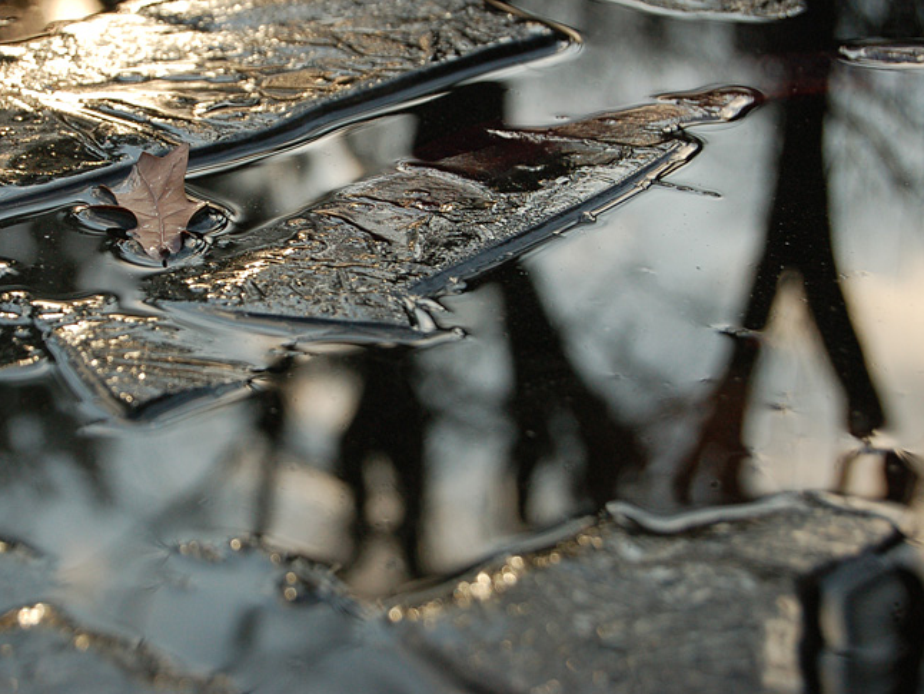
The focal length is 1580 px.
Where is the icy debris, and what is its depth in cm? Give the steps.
Pixel: (442, 216)
Edges: (150, 298), (755, 100)
Size in the image = √((755 - 150)² + (298 - 100)²) = 637 px
Physical size ≈ 43.2 cm
Depth = focal length · physical size / size in the image = 1580 · 43.2 / 637 = 107.2 cm
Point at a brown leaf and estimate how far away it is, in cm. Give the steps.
Pixel: (159, 201)
Edges: (158, 258), (159, 158)
Size in the image = √((159 - 158)² + (258 - 158)²) = 100 px
Physical size ≈ 6.8 cm
Depth = focal length · physical size / size in the image = 1580 · 6.8 / 100 = 107.4 cm
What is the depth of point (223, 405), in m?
0.923
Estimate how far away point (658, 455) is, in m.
0.900
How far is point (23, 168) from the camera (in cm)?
112.4
